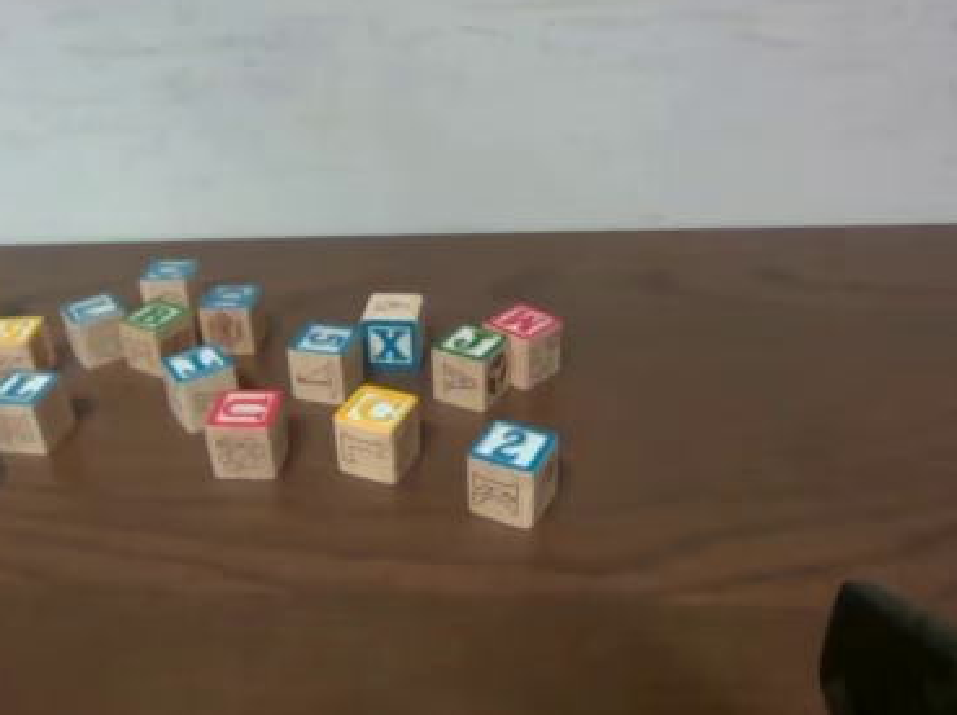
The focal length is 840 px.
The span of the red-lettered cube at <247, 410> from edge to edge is 4 centimeters.
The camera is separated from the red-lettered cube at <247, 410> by 38 centimeters.
